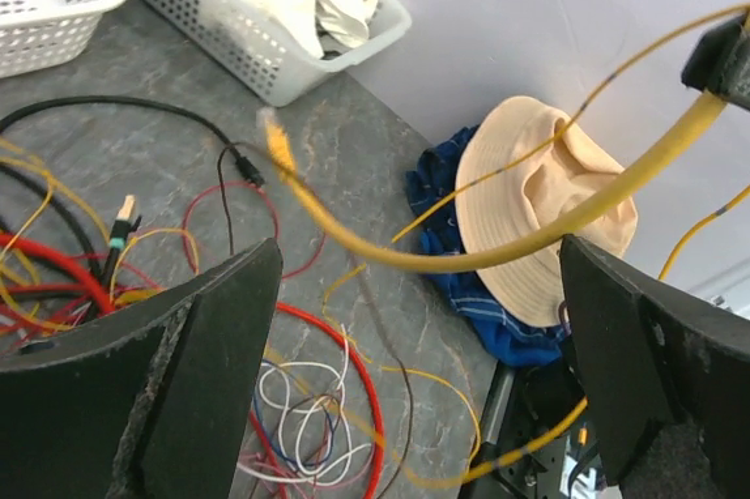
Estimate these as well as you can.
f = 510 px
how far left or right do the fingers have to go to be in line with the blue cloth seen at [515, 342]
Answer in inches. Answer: My estimate is 3.8 inches to the right.
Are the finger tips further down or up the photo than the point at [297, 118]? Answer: The finger tips are further down in the photo.
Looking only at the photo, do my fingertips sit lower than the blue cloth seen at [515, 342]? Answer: No.
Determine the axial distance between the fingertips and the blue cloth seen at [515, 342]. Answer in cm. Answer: The blue cloth seen at [515, 342] is 13.7 centimetres ahead.
